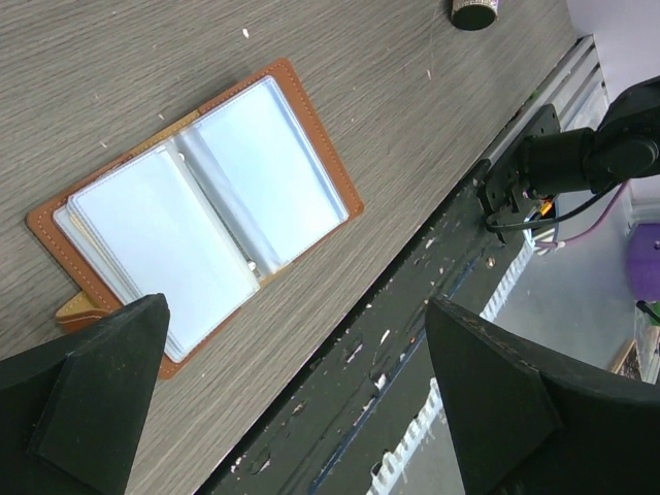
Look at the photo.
The depth of the point at (310,436) is 29.1 centimeters.
The point at (194,415) appears at a camera distance of 23.8 centimeters.
Relative to the camera, the point at (528,326) is deeper than the holder located at (196,217) by 26.7 centimeters.
Along the camera's viewing axis, the point at (581,342) is 59.2 centimeters out.
The photo places the point at (408,244) at a depth of 37.7 centimeters.
Comparing how far the point at (652,352) and the point at (206,407) are from the camera, the nearer is the point at (206,407).
Measured in 3D, the distance from the holder located at (196,217) to the point at (528,326) is 40.3 centimeters.
Taking depth into account, the point at (206,407) and the point at (581,342) are 52.7 centimeters apart.
